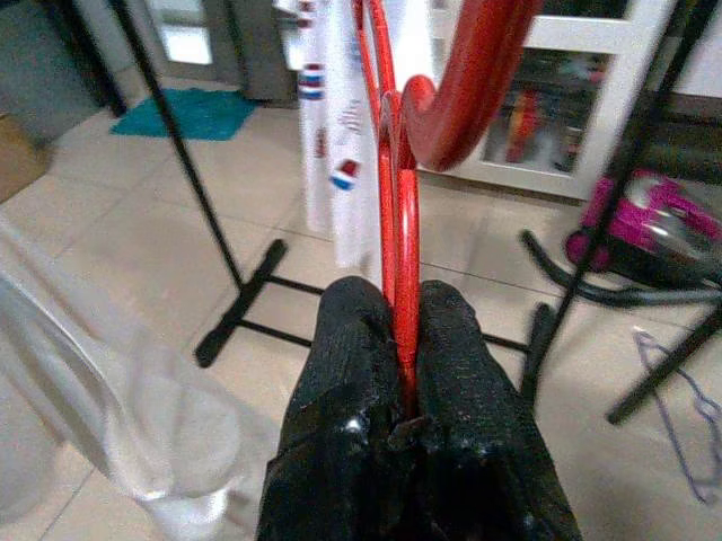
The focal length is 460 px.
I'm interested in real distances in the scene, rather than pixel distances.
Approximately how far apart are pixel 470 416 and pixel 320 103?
595mm

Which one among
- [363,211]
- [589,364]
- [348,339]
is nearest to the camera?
[348,339]

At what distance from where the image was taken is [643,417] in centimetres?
84.3

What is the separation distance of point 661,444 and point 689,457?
45 mm

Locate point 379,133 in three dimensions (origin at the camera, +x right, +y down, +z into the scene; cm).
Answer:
(0.4, -3.1, 10.6)

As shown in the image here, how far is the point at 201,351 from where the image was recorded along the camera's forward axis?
94.4 cm

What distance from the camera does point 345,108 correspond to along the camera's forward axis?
1.842 feet

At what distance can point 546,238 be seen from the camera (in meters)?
1.140

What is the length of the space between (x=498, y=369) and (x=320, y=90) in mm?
577

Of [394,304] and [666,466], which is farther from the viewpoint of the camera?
[666,466]

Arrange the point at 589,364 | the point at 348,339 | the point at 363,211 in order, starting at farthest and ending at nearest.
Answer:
the point at 589,364 > the point at 363,211 > the point at 348,339

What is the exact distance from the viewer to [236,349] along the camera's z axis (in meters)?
0.968

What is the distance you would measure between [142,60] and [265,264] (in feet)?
1.752

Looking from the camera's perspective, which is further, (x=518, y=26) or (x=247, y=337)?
(x=247, y=337)

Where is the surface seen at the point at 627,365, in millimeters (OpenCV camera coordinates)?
(525, 195, 901)

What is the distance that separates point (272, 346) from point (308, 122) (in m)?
0.510

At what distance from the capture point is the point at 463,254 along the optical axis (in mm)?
1138

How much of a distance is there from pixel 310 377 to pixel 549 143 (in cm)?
123.5

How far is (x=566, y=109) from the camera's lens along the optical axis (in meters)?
1.074

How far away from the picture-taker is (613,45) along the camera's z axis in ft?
2.935

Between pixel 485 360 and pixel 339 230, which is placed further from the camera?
pixel 339 230

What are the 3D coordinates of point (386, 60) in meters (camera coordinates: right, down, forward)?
(0.007, -0.055, 0.122)

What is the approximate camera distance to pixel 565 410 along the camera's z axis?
2.819 feet
